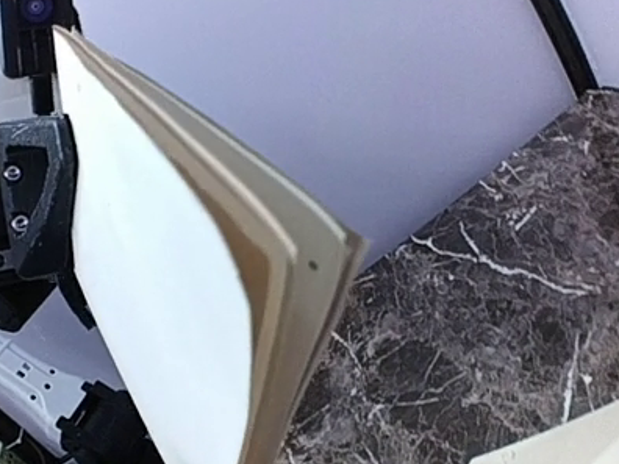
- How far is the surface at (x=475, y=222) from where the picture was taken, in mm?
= 618
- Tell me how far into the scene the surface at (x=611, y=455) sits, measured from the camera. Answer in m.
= 0.301
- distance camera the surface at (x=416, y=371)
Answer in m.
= 0.484
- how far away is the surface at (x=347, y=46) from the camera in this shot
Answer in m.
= 0.645
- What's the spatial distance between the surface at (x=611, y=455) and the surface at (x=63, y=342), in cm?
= 62.3
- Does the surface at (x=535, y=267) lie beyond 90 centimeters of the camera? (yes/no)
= no
